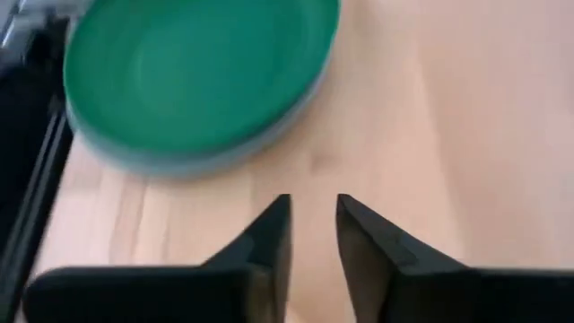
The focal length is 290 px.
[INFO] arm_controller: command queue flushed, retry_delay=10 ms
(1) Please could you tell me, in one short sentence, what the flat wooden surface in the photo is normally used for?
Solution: It is normally used for resting things on.
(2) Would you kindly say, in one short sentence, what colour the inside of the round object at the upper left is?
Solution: The inside of the round object is green.
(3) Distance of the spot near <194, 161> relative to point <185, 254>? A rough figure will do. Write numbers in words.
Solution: seventy-two millimetres
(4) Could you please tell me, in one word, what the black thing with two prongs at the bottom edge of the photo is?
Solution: Gripper.
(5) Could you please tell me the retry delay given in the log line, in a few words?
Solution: It is 10 ms.
